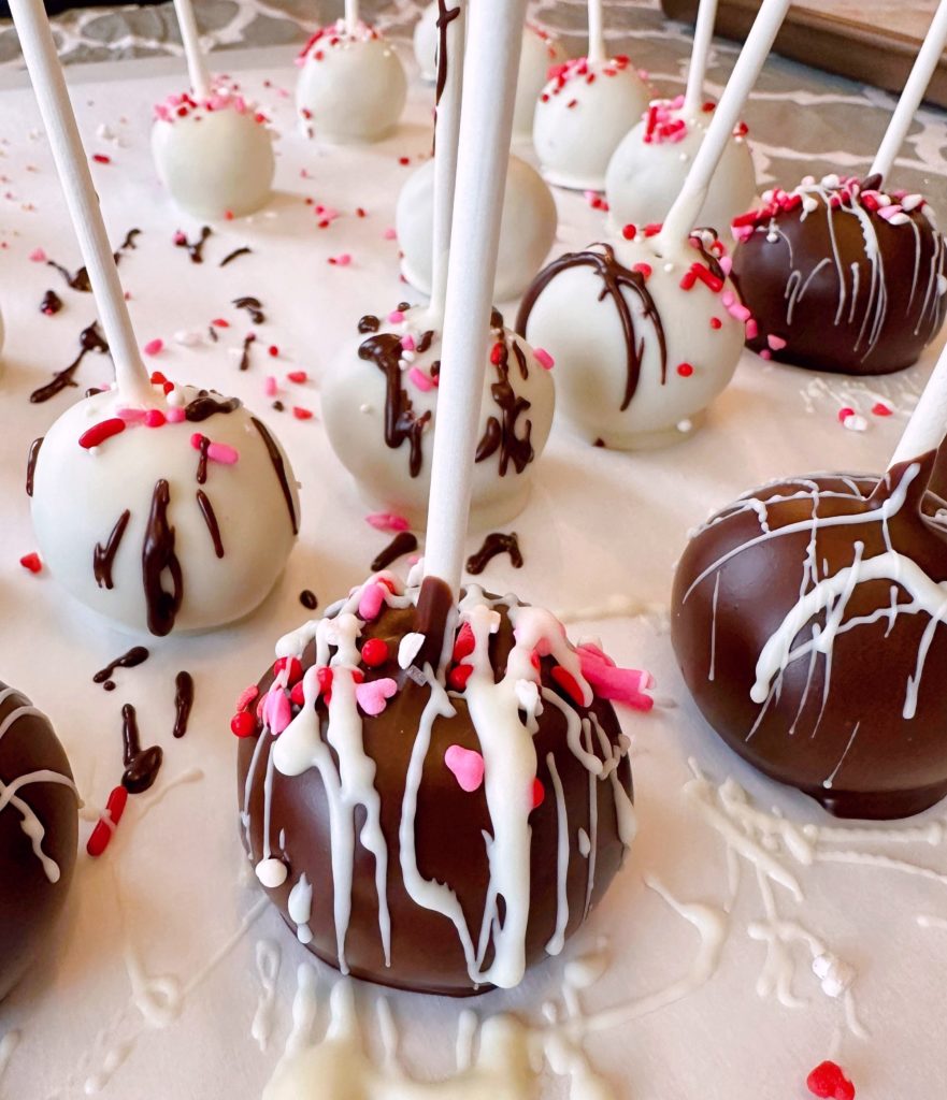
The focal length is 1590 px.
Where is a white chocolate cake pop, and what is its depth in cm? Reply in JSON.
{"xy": [164, 509], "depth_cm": 21.3}
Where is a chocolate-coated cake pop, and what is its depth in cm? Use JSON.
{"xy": [434, 787], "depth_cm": 17.4}
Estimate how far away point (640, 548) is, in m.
0.255
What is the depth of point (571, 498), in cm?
26.5
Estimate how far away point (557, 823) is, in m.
0.178
